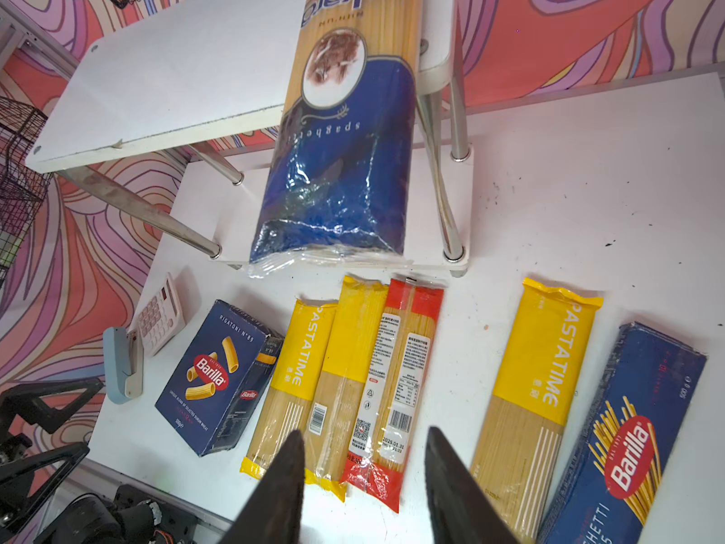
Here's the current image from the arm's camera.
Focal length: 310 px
Could you check which is nearer to the camera, the bags near (365, 432) or the calculator near (160, 313)?
bags

From the camera's point of view, is the spot at (311, 204) or the spot at (93, 190) farther away?
spot at (93, 190)

Need the closer of the spot at (5, 326) and the spot at (488, 340) to the camera.
spot at (488, 340)

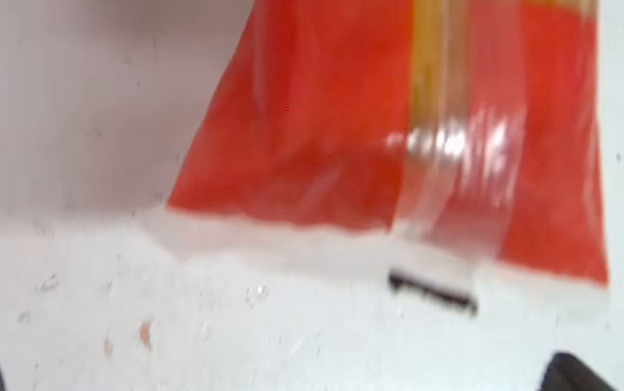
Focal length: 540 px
Could you check which is nearer to the camera, the spot at (122, 266) or the red-ended packet near (394, 114)?
red-ended packet near (394, 114)

From the camera's point of view, is the spot at (614, 316) or the spot at (565, 262) farther away?
spot at (614, 316)

Need the closer of the spot at (33, 390) and the spot at (303, 168) to the camera.
spot at (303, 168)

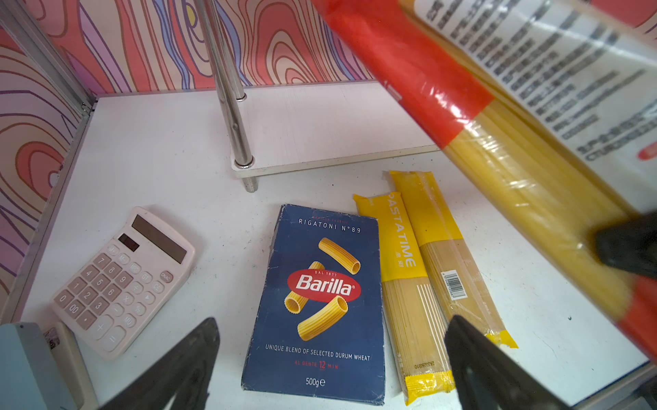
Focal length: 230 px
Could you check which is nearer to the camera, the pale pink calculator near (120, 280) or the spot at (86, 19)?
pale pink calculator near (120, 280)

From the camera's point of view, is the spot at (227, 80) or the spot at (231, 13) farther away?
spot at (231, 13)

Need the closer of the spot at (213, 204) and the spot at (263, 29) to the camera.
spot at (213, 204)

